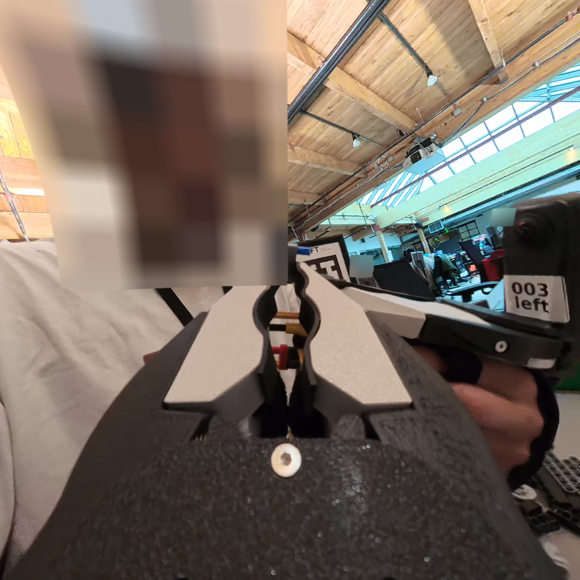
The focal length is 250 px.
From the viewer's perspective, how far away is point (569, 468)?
22.9 cm

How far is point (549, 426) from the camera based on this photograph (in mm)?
138

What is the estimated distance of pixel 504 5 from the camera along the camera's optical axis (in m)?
2.739

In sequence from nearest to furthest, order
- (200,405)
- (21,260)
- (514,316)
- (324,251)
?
(200,405), (514,316), (21,260), (324,251)

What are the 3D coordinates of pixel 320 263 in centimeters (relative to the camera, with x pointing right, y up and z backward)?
(10.7, 9.4, -86.4)

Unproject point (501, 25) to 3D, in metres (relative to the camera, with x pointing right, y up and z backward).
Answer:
(2.560, 3.195, -2.965)

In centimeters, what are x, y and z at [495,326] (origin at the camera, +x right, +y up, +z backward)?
(11.4, -2.0, -13.6)

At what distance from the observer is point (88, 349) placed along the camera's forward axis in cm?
26.0

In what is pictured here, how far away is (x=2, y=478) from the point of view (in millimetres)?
206

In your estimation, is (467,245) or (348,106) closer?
(467,245)

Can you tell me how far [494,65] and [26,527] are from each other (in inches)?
211.37

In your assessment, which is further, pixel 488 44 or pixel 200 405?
pixel 488 44

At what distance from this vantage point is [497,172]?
4.924m

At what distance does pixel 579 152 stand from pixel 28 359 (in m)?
7.065

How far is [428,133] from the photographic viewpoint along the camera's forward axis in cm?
433.4

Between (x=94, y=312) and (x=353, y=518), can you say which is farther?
(x=94, y=312)

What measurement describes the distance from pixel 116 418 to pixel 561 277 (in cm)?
23.1

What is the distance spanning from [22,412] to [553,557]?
0.435 metres

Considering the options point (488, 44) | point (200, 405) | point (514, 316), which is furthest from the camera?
point (488, 44)

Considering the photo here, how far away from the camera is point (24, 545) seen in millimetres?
205

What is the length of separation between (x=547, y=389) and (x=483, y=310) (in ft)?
0.176

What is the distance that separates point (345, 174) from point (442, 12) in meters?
2.357

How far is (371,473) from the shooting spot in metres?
0.048
